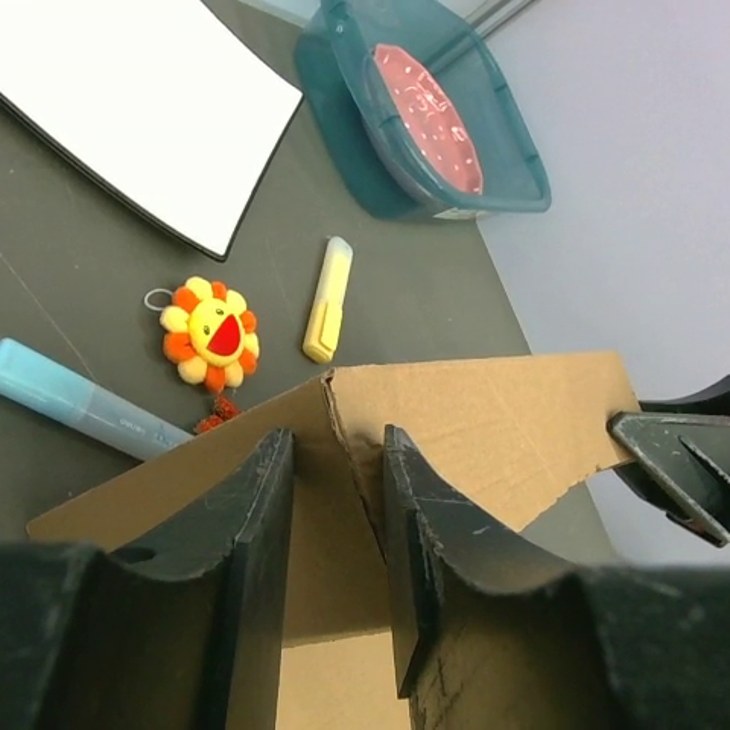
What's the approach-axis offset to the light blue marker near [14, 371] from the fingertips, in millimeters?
77
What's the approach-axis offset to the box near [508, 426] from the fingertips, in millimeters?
38
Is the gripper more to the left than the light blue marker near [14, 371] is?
No.
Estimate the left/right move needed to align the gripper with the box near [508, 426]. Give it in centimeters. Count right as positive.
+6.1
